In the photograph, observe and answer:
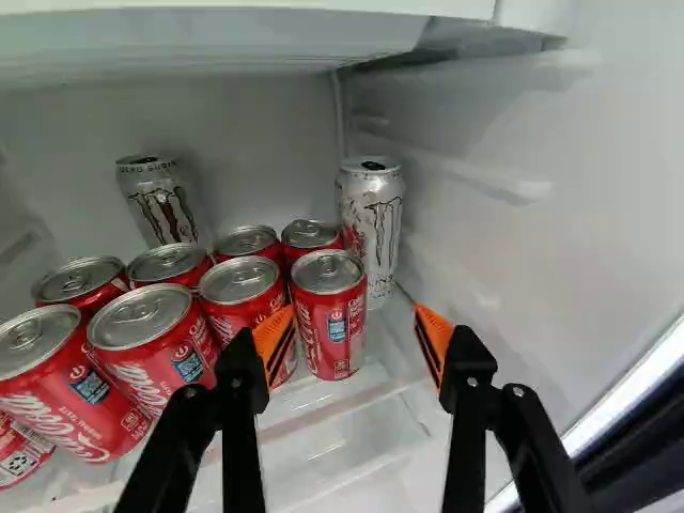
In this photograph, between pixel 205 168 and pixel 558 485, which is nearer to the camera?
pixel 558 485

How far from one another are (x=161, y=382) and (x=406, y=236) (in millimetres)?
240

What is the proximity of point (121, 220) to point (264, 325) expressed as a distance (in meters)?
0.291

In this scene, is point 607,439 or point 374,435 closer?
point 607,439

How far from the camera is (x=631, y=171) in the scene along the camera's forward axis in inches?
4.18

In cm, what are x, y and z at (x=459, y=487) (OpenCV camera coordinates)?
(3.4, 7.0, 8.0)

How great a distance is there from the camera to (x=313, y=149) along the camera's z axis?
366 millimetres

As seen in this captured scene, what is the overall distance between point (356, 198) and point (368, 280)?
0.085 m

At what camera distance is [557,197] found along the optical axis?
0.447 feet

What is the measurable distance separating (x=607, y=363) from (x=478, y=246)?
0.100m

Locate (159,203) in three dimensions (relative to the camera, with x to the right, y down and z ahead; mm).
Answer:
(-190, -63, 249)

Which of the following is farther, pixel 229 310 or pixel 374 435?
pixel 374 435

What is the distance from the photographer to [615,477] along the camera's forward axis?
144mm

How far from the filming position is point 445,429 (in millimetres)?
315

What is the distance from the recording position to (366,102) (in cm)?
29.4

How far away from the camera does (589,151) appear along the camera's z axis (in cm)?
11.8

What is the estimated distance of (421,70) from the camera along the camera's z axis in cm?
20.4

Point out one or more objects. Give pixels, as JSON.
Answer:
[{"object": "glass shelf", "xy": [321, 444]}]
